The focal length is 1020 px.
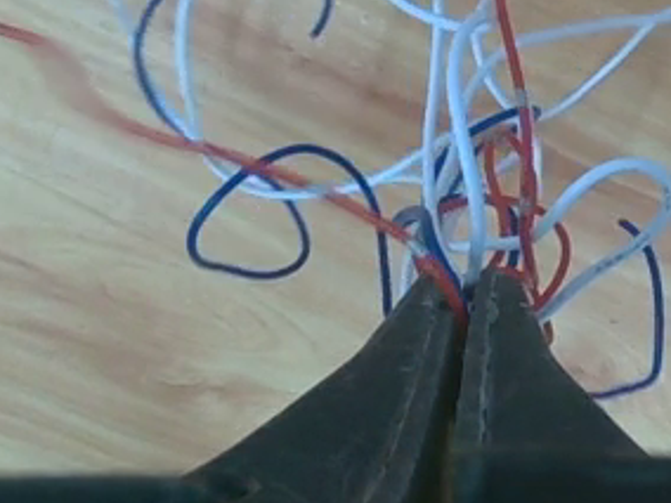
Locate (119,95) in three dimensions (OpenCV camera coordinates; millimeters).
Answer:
(-58, -43, 288)

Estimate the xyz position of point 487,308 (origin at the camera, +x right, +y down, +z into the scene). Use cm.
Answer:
(1.9, 0.7, 12.4)

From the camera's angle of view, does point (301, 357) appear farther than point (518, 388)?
Yes

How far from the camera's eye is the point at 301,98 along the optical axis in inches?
10.81

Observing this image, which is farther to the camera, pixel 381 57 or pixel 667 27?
pixel 381 57

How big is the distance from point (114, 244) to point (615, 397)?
14.9 centimetres

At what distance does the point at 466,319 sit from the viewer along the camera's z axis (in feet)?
0.404

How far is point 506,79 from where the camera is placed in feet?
0.845

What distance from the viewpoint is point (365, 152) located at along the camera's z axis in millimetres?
275

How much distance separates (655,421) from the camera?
0.921 ft

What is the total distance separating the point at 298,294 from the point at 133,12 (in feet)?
0.292

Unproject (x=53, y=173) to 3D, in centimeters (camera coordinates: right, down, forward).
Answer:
(-7.8, -2.3, 30.1)

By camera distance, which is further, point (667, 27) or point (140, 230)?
point (140, 230)

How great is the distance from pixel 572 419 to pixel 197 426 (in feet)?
0.783

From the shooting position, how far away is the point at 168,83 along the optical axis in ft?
0.928

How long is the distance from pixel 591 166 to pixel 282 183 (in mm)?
85

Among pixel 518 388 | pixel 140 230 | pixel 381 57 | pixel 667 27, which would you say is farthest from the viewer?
pixel 140 230

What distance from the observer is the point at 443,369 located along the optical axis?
0.342 ft

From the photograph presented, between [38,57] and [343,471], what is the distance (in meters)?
0.235

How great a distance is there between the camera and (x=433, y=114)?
257mm

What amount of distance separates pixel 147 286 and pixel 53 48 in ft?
0.235

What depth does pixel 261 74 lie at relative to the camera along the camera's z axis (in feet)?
0.904

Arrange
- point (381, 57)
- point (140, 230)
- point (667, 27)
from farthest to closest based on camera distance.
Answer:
1. point (140, 230)
2. point (381, 57)
3. point (667, 27)
